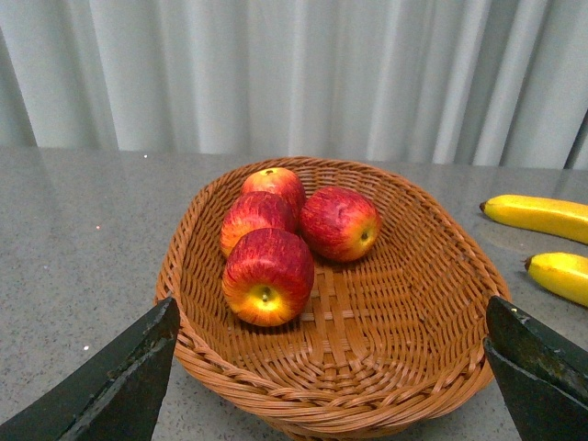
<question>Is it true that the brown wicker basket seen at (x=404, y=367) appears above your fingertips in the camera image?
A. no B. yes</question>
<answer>A</answer>
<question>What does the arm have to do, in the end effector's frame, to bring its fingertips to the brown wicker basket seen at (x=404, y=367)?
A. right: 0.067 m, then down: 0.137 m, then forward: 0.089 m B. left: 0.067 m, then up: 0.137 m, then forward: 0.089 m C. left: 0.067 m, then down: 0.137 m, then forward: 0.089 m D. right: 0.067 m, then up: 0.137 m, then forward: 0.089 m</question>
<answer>A</answer>
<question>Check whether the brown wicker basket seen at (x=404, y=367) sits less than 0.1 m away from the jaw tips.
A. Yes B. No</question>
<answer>B</answer>
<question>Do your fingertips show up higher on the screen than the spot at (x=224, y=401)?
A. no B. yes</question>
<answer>B</answer>
